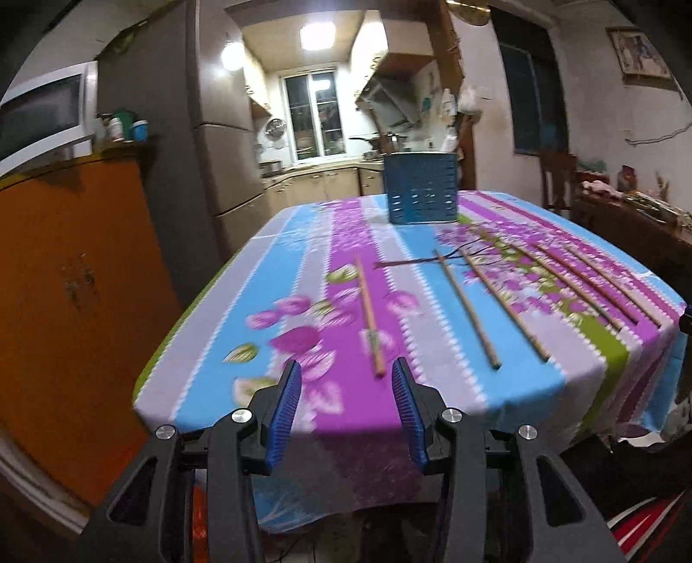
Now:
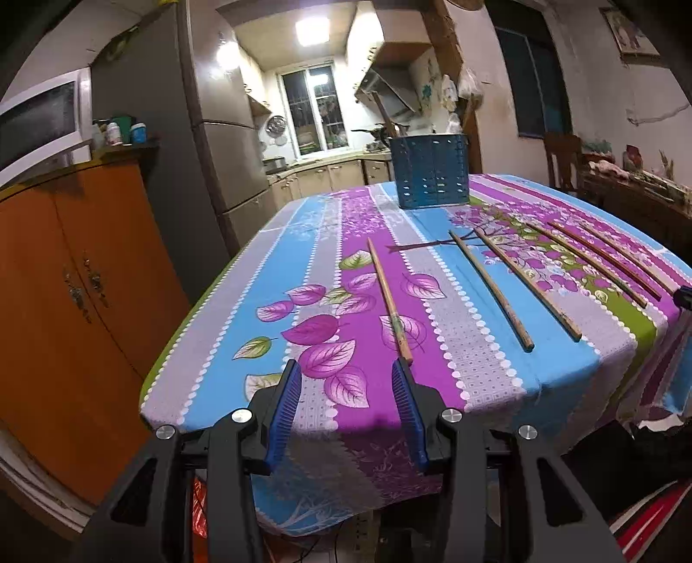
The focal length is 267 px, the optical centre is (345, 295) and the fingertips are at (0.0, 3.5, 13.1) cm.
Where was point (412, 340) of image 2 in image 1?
[387, 354]
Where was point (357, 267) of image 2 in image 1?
[343, 281]
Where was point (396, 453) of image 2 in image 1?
[371, 457]
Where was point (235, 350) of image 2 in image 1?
[225, 354]
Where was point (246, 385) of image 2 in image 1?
[235, 387]
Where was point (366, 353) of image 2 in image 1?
[345, 364]
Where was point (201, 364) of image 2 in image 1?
[193, 365]
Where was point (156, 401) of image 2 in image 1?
[149, 400]
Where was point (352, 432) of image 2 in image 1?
[329, 435]
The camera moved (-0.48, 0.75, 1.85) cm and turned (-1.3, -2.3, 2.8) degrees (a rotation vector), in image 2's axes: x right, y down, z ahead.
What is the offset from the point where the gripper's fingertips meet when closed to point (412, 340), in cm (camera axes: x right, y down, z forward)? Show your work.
Match in image 1: (387, 354)
Lens distortion: too large to triangulate
Estimated depth ~ 19.1 cm
Right of the camera ~ 5.0 cm
Down from the camera ~ 3.4 cm
From the fingertips = (right, down, depth) - fingertips = (5.0, 3.4, 19.1) - (0.0, 3.5, 13.1) = (5.0, -0.1, 6.0) cm
Between the fingers? no
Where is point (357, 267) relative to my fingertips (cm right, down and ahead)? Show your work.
Match in image 1: (343, 281)
Lens distortion: small
Without the rotation = (343, 281) rotated by (1.3, 2.3, -2.8) degrees = (353, 275)
Parallax in y = 275 - 267 = 8 px, too small to triangulate
Estimated depth ~ 31.2 cm
Right of the camera = (x - centre x) * depth / focal length = (357 - 345) * 31.2 / 267 = 1.4 cm
Down from the camera = (y - centre y) * depth / focal length = (267 - 295) * 31.2 / 267 = -3.3 cm
From the fingertips = (right, down, depth) - fingertips = (1.4, -3.3, 31.2) - (0.0, 3.5, 13.1) = (1.4, -6.8, 18.1) cm
Between the fingers? no
